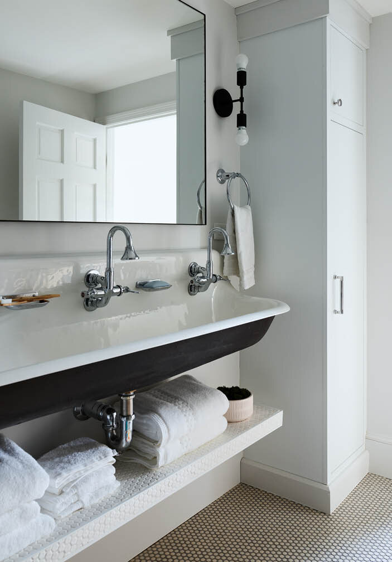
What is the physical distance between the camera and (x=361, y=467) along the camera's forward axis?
242 cm

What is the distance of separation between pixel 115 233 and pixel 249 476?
138cm

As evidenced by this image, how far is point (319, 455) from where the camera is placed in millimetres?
2141

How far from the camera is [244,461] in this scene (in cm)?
238

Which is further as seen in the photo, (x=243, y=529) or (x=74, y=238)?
(x=243, y=529)

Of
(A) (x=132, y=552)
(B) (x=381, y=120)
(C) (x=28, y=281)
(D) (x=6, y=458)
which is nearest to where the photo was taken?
(D) (x=6, y=458)

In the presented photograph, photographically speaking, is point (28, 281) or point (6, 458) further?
point (28, 281)

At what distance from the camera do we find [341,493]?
222cm

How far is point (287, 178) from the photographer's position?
2.18 metres

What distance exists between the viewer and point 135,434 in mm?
1520

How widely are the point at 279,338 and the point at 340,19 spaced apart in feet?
4.69

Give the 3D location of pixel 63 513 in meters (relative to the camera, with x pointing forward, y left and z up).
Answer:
(1.20, 0.33, -0.57)

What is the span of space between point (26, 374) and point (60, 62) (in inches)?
44.6

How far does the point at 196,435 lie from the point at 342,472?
105cm

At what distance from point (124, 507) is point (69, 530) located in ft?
0.56

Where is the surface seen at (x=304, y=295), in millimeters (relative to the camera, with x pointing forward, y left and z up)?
(2166, -483, -66)

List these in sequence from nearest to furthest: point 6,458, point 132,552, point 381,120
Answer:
1. point 6,458
2. point 132,552
3. point 381,120

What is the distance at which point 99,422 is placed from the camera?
5.54ft

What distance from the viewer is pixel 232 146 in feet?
7.54

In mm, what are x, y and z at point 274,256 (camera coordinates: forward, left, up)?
(2258, -363, 116)

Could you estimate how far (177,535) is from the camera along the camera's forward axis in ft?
6.47

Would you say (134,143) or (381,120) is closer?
(134,143)

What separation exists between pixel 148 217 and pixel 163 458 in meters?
0.90
